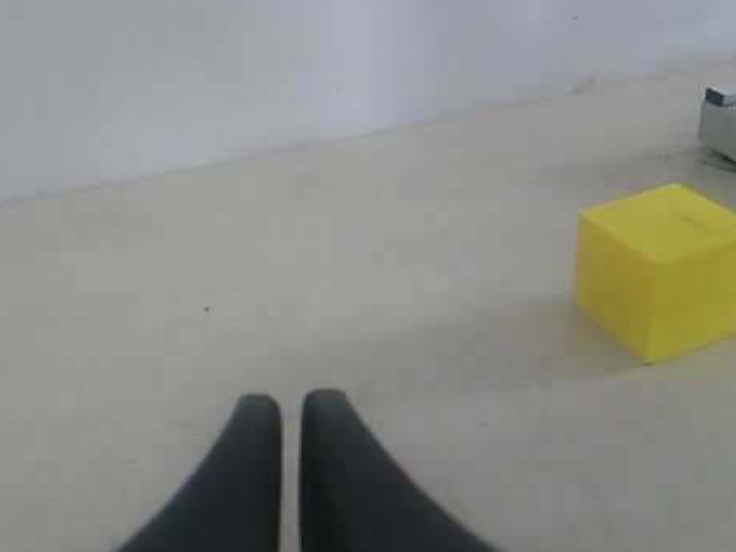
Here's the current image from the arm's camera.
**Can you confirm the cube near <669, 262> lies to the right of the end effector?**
yes

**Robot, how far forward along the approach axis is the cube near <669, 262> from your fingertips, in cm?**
24.8 cm

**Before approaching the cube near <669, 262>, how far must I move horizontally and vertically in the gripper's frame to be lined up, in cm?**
17.4 cm right, 5.6 cm down

